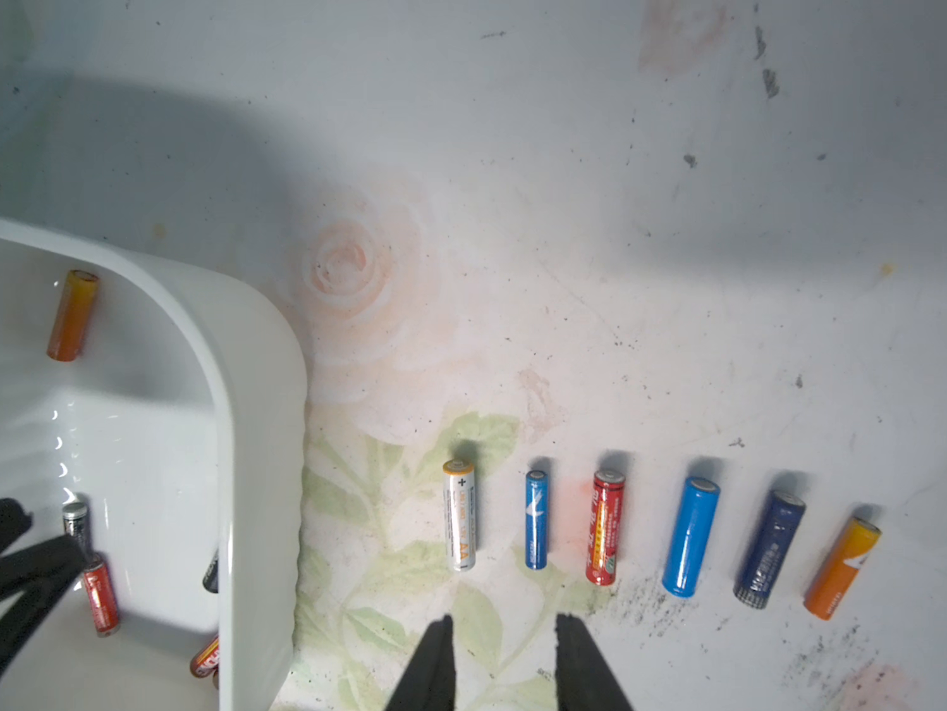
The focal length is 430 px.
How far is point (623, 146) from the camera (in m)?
0.161
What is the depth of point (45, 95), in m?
0.191
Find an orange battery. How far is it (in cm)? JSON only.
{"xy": [849, 555], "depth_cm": 17.7}
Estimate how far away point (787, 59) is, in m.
0.147
